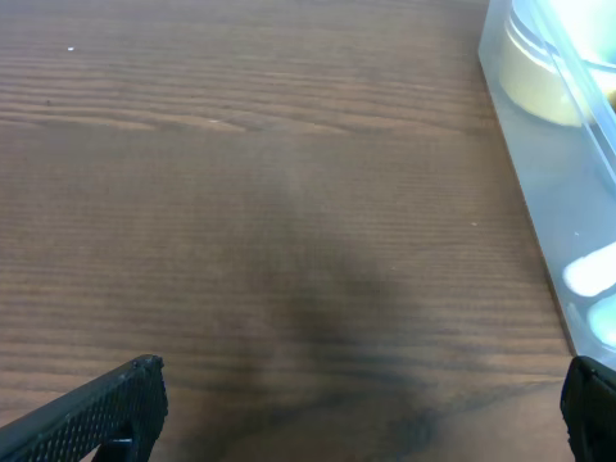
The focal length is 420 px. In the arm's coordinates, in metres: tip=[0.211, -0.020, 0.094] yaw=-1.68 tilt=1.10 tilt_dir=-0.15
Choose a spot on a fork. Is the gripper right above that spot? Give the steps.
Fork: pixel (593, 273)
Where the gripper would land: (332, 455)
Gap right in the picture ≈ 0.120 m
Gap up in the picture ≈ 0.073 m
Picture right, in the arm's axes = (cos(yaw), sin(yaw)) = (cos(-1.68), sin(-1.68)) = (-0.109, -0.994)
Picture up, in the arm's axes = (-sin(yaw), cos(yaw)) = (0.994, -0.109)
Move = gap right × picture right + gap up × picture up = 0.120 × (-0.109, -0.994) + 0.073 × (0.994, -0.109) = (0.059, -0.127) m
New position = tip + move = (0.211, -0.020) + (0.059, -0.127) = (0.270, -0.147) m
Length of the move = √(0.059² + (-0.127)²) = 0.140 m
Lined up (within 0.02 m)? 0.140 ≥ 0.02, so no
